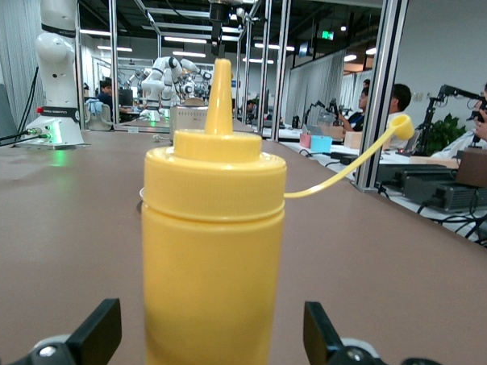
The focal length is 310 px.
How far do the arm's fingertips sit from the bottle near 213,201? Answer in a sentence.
The distance from the fingertips to the bottle near 213,201 is 7 centimeters.
